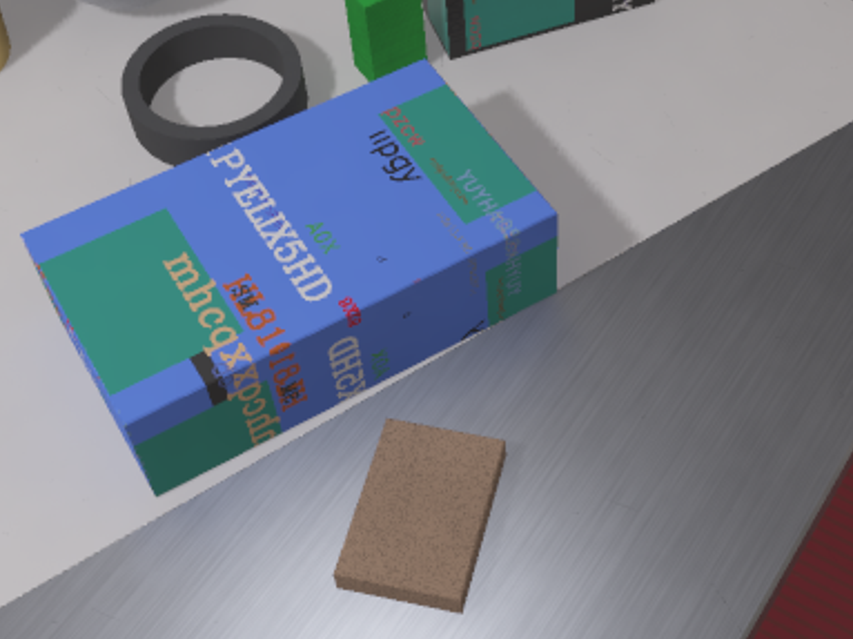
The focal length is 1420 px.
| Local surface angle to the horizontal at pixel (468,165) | 0° |
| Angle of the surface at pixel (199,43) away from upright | 0° |
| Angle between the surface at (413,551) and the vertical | 90° |
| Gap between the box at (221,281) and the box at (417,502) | 2.6 centimeters |
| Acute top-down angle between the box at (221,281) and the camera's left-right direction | 30° |
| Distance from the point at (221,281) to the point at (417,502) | 12.9 centimeters |
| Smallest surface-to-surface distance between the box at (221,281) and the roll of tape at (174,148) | 3.7 centimeters |
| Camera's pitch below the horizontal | 53° |
